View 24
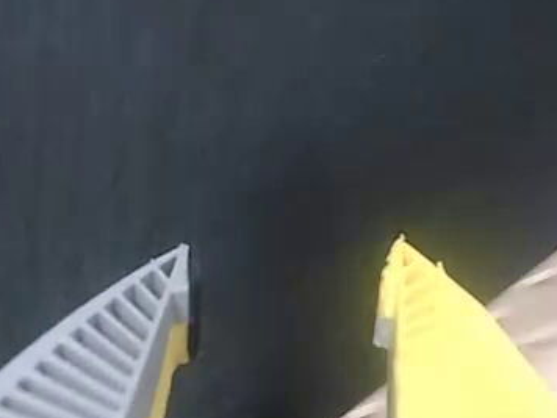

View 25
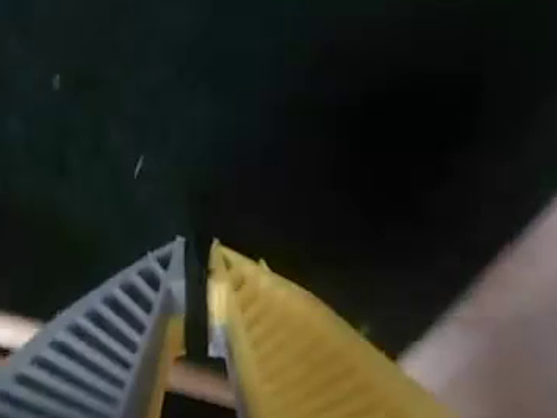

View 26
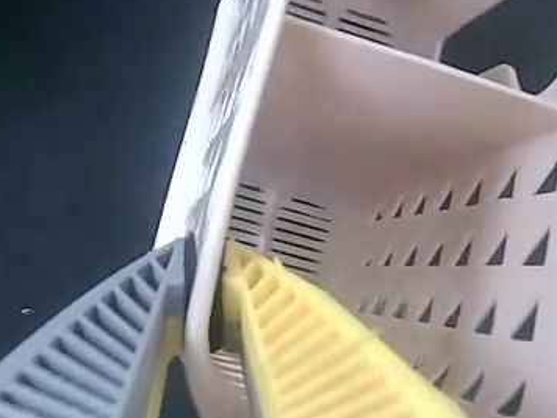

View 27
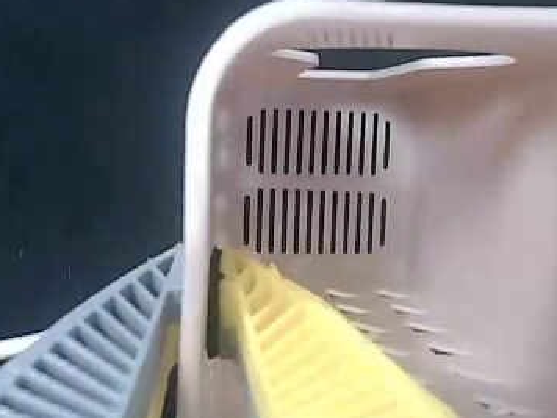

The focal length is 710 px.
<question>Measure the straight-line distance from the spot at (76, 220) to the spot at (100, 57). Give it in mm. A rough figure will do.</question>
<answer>59</answer>
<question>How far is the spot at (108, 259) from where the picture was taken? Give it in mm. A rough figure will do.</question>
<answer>257</answer>
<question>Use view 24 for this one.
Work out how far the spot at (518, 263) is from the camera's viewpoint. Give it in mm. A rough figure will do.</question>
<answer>187</answer>
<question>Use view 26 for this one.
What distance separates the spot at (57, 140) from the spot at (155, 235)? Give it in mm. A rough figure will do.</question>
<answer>64</answer>
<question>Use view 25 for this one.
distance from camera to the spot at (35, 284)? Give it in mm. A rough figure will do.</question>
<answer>143</answer>
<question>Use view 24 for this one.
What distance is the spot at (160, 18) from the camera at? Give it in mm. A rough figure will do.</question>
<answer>180</answer>
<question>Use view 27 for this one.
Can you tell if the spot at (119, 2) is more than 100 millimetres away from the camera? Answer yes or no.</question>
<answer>Yes.</answer>
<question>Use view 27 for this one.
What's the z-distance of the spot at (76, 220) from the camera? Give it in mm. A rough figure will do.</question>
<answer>254</answer>
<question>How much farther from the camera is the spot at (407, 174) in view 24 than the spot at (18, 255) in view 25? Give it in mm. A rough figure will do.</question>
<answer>47</answer>
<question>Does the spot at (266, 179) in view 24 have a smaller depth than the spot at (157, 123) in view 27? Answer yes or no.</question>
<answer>Yes.</answer>
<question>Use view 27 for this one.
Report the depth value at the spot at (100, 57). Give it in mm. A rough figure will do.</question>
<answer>249</answer>
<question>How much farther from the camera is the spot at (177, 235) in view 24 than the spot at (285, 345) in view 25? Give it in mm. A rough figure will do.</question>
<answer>73</answer>
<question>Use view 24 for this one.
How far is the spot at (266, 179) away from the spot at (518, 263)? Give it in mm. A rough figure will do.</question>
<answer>69</answer>
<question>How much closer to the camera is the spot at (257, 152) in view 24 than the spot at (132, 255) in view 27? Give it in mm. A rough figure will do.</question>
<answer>77</answer>
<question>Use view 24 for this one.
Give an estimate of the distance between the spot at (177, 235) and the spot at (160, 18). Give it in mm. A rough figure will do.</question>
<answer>56</answer>
